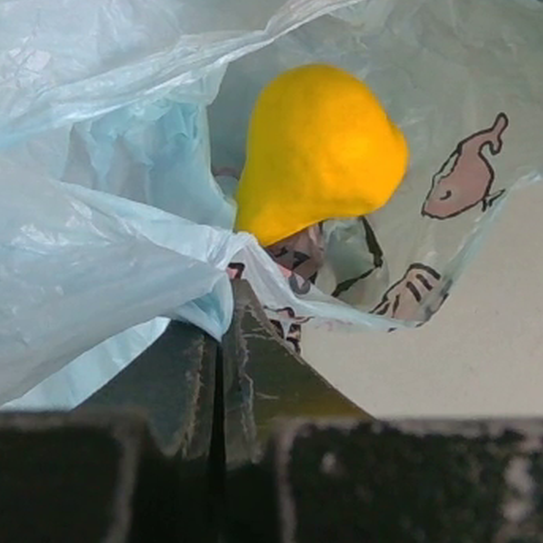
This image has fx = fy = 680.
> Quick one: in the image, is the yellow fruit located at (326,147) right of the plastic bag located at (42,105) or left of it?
right
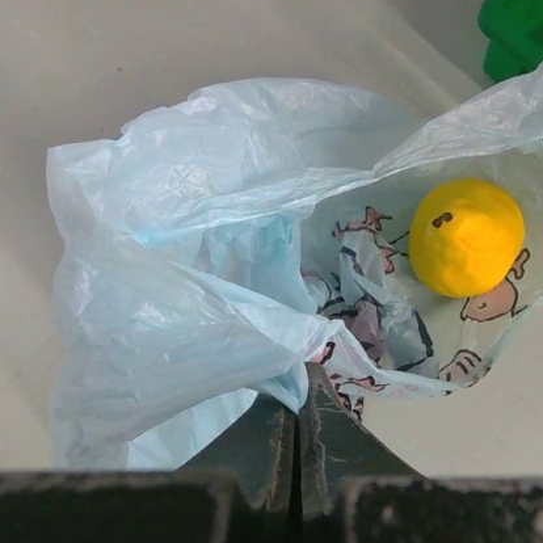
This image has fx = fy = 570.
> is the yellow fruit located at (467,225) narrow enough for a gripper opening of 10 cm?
yes
